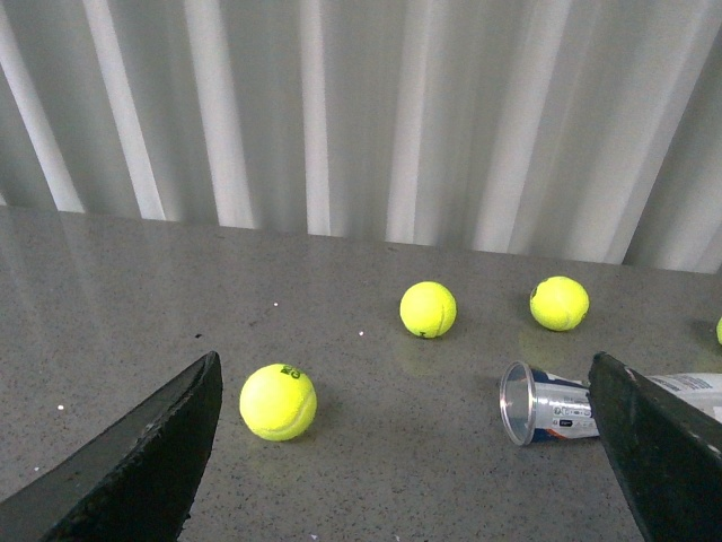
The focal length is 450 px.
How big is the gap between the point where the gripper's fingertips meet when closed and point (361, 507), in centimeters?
30.5

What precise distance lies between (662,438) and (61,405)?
1.631 feet

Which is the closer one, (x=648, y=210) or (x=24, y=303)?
(x=24, y=303)

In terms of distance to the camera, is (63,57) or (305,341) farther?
(63,57)

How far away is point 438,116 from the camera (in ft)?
2.106

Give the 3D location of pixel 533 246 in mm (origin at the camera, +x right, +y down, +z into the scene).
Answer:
(291, -52, 758)

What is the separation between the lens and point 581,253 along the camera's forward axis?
0.746 metres

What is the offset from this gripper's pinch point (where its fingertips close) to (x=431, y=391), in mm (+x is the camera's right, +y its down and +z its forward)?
(66, 98, 371)

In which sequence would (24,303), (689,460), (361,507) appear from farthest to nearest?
(24,303) → (361,507) → (689,460)

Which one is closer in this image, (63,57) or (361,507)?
(361,507)

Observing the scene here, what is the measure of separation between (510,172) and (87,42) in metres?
0.646

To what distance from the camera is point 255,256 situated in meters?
0.693

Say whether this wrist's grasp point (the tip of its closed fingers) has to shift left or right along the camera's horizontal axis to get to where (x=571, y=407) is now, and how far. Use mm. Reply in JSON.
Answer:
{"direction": "right", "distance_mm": 171}

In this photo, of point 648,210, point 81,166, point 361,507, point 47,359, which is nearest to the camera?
point 361,507

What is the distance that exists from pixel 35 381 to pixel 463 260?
580 millimetres

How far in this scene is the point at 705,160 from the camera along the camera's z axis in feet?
2.128

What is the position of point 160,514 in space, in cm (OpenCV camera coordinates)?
(-3.4, 4.0, 7.6)

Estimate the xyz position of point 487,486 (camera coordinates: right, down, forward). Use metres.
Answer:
(0.109, 0.178, 0.383)

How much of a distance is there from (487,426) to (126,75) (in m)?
0.664

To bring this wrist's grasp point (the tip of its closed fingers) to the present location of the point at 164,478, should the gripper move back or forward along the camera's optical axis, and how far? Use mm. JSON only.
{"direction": "back", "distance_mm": 26}

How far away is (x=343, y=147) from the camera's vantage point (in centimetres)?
68.2

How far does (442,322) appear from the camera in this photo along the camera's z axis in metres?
0.523

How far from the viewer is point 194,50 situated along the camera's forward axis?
2.069 ft

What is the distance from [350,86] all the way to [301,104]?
7.7 centimetres

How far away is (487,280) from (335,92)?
0.351 m

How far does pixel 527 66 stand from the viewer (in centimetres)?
59.9

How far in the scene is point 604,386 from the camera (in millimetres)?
95
